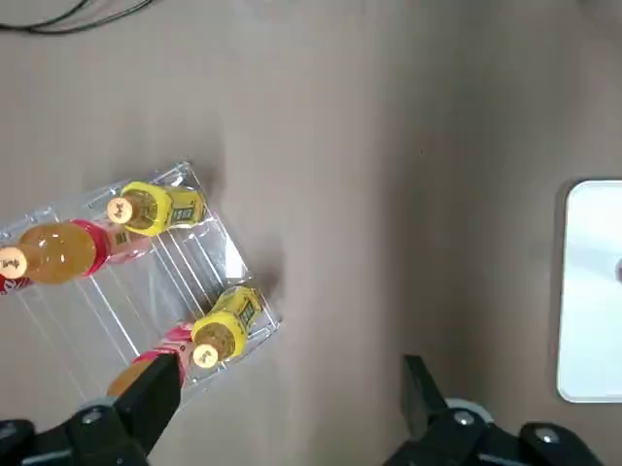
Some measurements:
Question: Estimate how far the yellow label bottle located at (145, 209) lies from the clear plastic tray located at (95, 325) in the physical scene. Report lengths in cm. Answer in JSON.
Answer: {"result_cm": 33.8}

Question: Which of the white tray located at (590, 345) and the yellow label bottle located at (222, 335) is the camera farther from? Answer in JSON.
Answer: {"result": "white tray"}

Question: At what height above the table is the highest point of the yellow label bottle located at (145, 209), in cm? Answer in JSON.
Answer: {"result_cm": 21.7}

